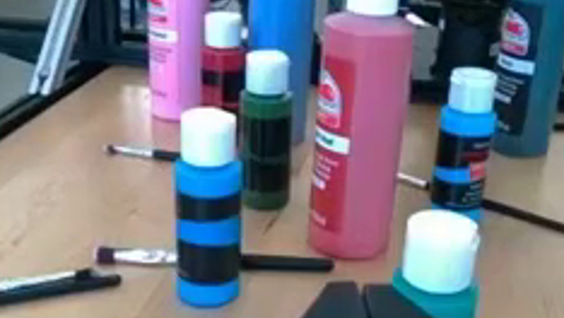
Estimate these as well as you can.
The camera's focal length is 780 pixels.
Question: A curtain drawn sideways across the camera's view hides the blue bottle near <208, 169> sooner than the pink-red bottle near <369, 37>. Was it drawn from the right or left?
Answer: left

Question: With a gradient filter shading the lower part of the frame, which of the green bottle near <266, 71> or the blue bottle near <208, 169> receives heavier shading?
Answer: the blue bottle

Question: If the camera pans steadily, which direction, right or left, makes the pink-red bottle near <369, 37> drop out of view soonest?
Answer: left

